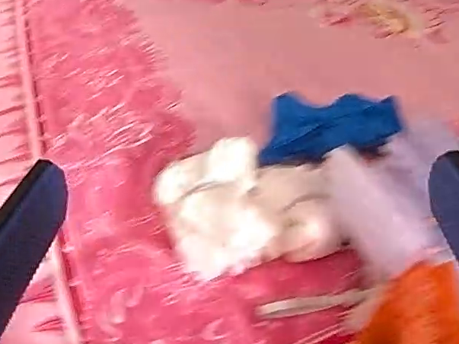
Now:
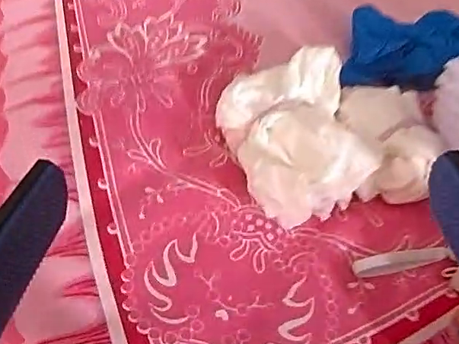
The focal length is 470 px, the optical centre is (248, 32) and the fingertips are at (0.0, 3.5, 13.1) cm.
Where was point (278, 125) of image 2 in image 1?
[198, 202]
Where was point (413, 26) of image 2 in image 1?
[327, 109]
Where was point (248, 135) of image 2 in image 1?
[177, 209]
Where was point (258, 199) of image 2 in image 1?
[184, 259]
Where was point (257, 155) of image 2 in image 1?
[184, 225]
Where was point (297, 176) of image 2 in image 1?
[212, 242]
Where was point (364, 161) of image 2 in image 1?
[263, 231]
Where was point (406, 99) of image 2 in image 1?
[311, 176]
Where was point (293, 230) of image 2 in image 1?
[211, 283]
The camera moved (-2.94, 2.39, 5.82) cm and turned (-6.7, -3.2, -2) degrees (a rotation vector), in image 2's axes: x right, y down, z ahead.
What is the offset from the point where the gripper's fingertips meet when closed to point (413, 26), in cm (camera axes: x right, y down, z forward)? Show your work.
Match in image 1: (327, 109)
Lens distortion: too large to triangulate
Estimated depth ≈ 29.2 cm
Right of the camera ≈ 10.7 cm
Down from the camera ≈ -0.4 cm
From the fingertips = (right, down, depth) - fingertips = (10.7, -0.4, 29.2) - (0.0, 3.5, 13.1) = (10.7, -3.9, 16.1) cm
Is that point where the fingertips would close? no
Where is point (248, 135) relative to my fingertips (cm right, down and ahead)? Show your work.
Match in image 1: (177, 209)
Lens distortion: too large to triangulate
Estimated depth ≈ 20.7 cm
Right of the camera = (x - centre x) · depth / focal length = (248 - 248) · 20.7 / 470 = 0.0 cm
Down from the camera = (y - centre y) · depth / focal length = (135 - 32) · 20.7 / 470 = 4.5 cm
From the fingertips = (right, down, depth) - fingertips = (0.0, 4.5, 20.7) - (0.0, 3.5, 13.1) = (0.0, 1.0, 7.6) cm
Is that point where the fingertips would close? no
